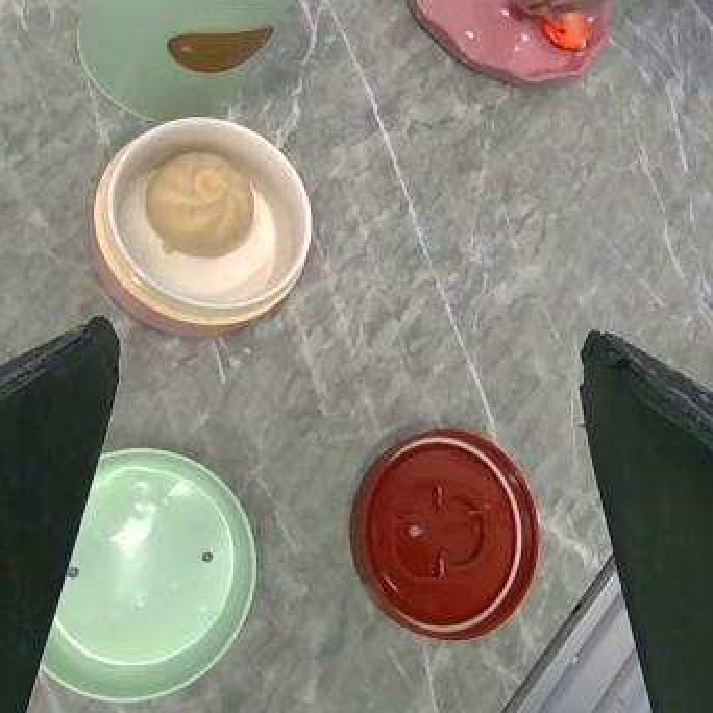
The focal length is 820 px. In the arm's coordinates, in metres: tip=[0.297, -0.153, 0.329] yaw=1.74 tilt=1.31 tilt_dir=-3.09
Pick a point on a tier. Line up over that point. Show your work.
Tier: pixel (261, 263)
Going straight down, the gripper lands at: (120, 503)
Error right in the picture ≈ 0.058 m
Error up in the picture ≈ 0.134 m
Picture right, in the arm's axes = (cos(yaw), sin(yaw)) = (cos(1.74), sin(1.74)) = (-0.168, 0.986)
Picture up, in the arm's axes = (-sin(yaw), cos(yaw)) = (-0.986, -0.168)
Move = error right * picture right + error up * picture up = 0.058 * (-0.168, 0.986) + 0.134 * (-0.986, -0.168) = (-0.142, 0.035) m
New position = tip + move = (0.297, -0.153) + (-0.142, 0.035) = (0.155, -0.118) m
Length of the move = sqrt((-0.142)^2 + 0.035^2) = 0.146 m
Lined up to begin with (within 0.02 m)? 0.146 >= 0.02, so no
